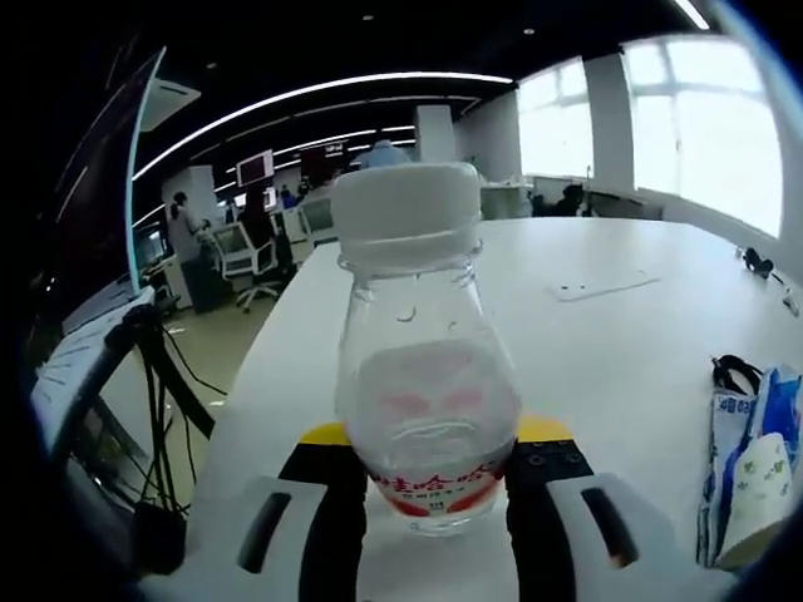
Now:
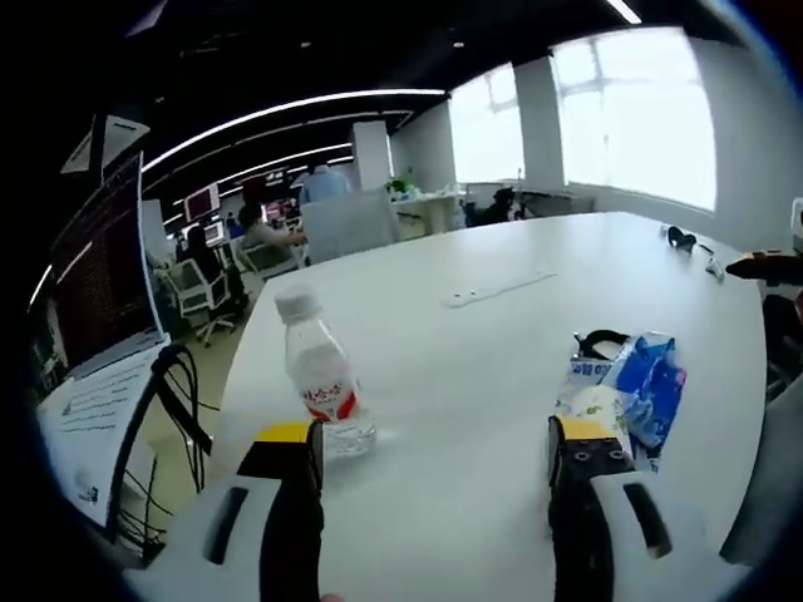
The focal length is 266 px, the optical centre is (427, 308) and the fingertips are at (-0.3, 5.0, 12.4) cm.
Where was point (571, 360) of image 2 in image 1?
[715, 392]
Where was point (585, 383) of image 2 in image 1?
[732, 422]
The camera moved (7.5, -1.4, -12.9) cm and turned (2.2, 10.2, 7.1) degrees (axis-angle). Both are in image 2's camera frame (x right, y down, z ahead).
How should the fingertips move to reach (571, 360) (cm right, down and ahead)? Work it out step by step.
Same point in image 1: (715, 392)
Lens distortion: too large to triangulate
Depth by eye ≈ 30.3 cm
Right of the camera ≈ 18.6 cm
Down from the camera ≈ 6.7 cm
Offset = (right, down, depth) - fingertips = (18.6, 6.7, 30.3) - (-0.3, 5.0, 12.4) = (18.9, 1.7, 17.9) cm
Between the fingers? no
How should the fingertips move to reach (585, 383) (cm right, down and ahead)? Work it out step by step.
Same point in image 1: (732, 422)
Lens distortion: too large to triangulate
Depth by eye ≈ 26.9 cm
Right of the camera ≈ 18.9 cm
Down from the camera ≈ 8.9 cm
Offset = (right, down, depth) - fingertips = (18.9, 8.9, 26.9) - (-0.3, 5.0, 12.4) = (19.2, 3.9, 14.5) cm
Between the fingers? no
